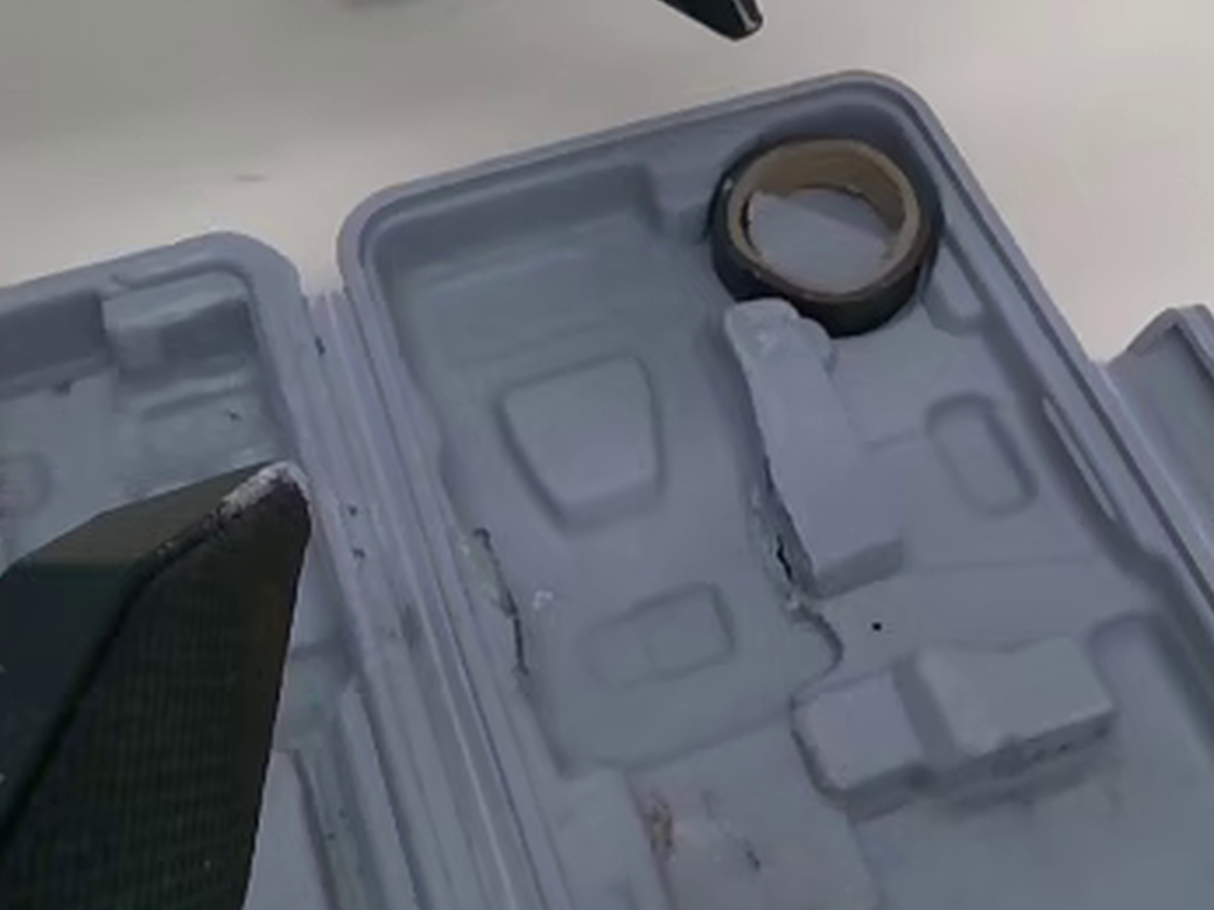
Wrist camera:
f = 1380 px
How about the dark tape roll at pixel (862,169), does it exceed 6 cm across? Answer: No
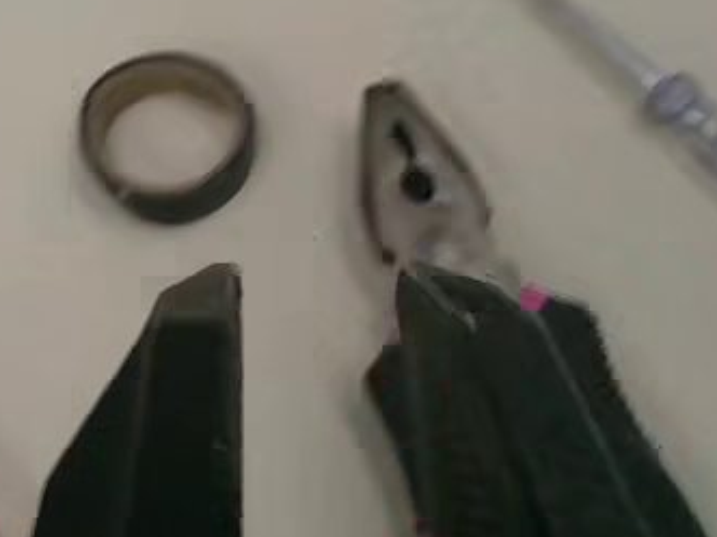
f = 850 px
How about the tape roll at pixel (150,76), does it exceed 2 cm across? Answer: Yes
